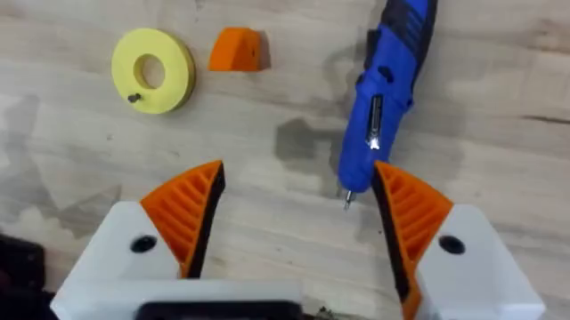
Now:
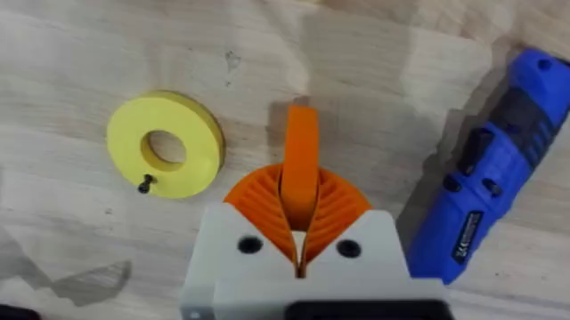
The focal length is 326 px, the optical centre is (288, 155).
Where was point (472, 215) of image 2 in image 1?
[375, 99]
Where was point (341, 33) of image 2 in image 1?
out of view
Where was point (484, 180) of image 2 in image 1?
[378, 68]
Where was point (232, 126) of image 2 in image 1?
[200, 55]
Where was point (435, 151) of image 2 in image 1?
[352, 66]
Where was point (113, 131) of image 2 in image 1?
[115, 56]
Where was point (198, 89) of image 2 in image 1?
[175, 26]
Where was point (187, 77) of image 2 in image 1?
[168, 17]
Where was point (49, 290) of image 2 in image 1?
[56, 220]
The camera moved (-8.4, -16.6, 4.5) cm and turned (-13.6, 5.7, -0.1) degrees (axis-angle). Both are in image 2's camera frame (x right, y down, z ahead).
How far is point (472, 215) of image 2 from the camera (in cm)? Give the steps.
Match in image 1: (375, 99)
Lens distortion: small
Corrected for the turn = (375, 99) rotated by (13.6, -5.7, 0.1) degrees = (346, 17)
Disparity in y = 17 − 215 = -198 px
Pixels from centre = 17 − 155 = -138 px
Depth = (focal length × move down − pixels from centre × move ahead) / disparity = (326 × (-16.6) − (-138) × 4.5) / (-198) = (-5411.6 − (-621)) / (-198) = -4790.6 / (-198) = 24.2 cm
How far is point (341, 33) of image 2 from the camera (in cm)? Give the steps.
Match in image 1: out of view, so can't triangulate
Estimated depth ≈ 22.7 cm
